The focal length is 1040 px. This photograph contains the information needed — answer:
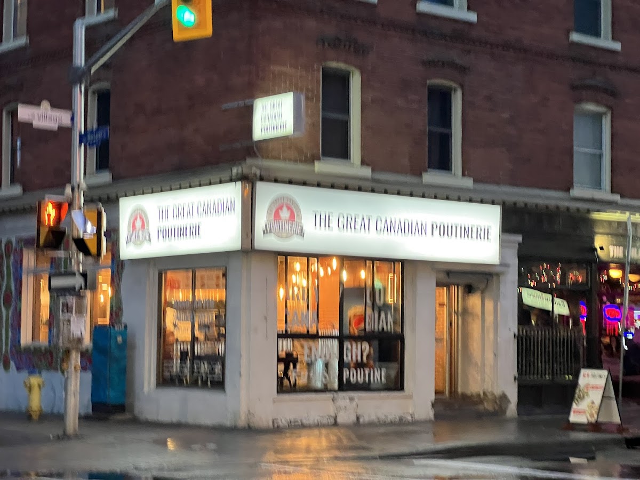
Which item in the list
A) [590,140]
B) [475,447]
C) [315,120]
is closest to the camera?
[475,447]

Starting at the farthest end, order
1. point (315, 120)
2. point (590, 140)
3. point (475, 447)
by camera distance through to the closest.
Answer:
point (590, 140)
point (315, 120)
point (475, 447)

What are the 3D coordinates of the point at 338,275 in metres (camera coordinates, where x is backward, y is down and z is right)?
(-18.06, 0.61, 0.33)

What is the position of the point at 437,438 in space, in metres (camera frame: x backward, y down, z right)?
(-15.85, 3.02, 1.78)

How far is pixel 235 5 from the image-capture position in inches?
690

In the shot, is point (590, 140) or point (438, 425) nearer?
point (438, 425)

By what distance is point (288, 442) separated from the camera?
1530 cm

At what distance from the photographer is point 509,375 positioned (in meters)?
19.8

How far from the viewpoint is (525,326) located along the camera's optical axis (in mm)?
20078

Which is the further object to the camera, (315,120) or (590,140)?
(590,140)

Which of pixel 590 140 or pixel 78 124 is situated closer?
pixel 78 124

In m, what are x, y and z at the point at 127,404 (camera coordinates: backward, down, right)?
(-18.75, 2.95, -3.46)

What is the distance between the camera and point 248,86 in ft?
56.5

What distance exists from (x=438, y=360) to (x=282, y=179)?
5.63 m

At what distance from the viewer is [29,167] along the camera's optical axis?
21641 mm

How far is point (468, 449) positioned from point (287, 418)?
3.55 metres

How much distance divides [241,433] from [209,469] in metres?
3.61

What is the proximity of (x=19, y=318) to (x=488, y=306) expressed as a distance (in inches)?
371

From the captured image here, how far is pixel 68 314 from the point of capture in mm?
15352

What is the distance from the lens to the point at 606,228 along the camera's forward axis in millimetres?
21109

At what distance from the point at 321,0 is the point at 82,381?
8294 millimetres

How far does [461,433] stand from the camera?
1672cm

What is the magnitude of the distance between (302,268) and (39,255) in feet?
21.5
